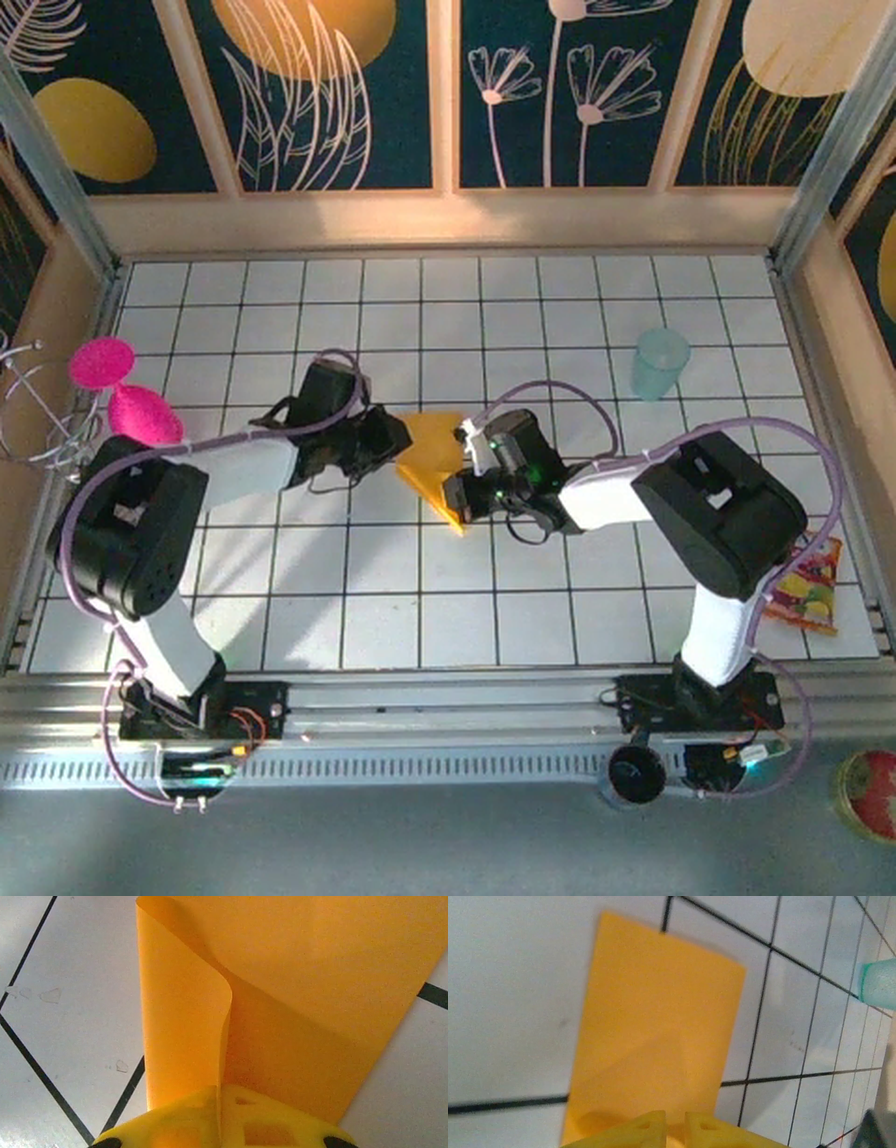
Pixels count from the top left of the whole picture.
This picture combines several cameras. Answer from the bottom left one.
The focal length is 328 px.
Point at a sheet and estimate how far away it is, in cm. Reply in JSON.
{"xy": [320, 922], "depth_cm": 9.4}
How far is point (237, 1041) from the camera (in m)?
0.099
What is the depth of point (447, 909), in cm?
7.9
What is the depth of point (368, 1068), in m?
0.081
